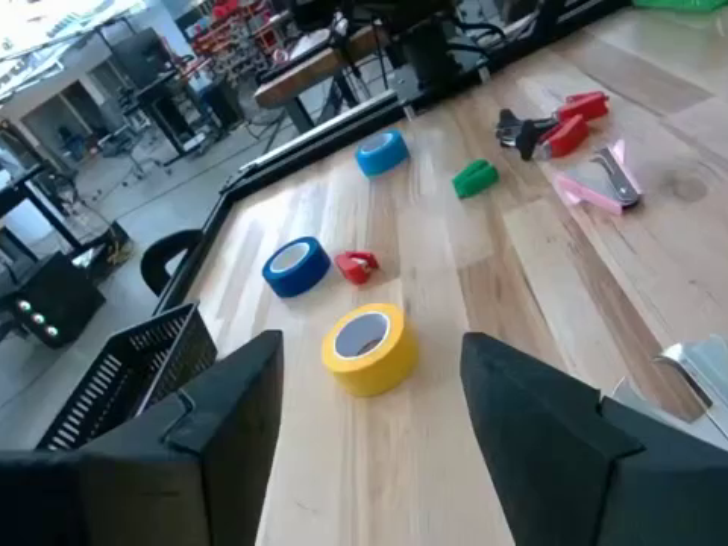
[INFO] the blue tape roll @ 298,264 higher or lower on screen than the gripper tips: higher
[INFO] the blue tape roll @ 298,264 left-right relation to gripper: left
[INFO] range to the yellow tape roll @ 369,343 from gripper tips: 0.212m
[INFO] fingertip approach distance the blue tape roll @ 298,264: 0.328m
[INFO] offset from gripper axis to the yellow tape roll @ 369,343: right 0.010m / down 0.094m
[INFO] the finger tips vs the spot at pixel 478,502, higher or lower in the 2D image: higher
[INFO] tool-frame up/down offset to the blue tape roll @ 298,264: down 0.086m
